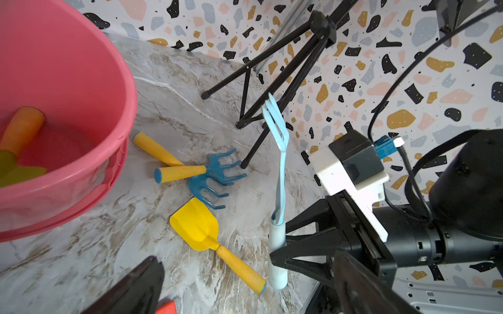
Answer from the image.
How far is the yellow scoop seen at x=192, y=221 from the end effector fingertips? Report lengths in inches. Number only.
10.6

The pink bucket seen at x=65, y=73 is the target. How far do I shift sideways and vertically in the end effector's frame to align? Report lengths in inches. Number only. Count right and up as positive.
[-8.7, 3.3]

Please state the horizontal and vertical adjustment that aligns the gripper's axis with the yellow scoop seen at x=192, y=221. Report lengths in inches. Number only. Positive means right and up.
[-4.2, -6.2]

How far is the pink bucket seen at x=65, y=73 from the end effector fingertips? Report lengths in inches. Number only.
11.5

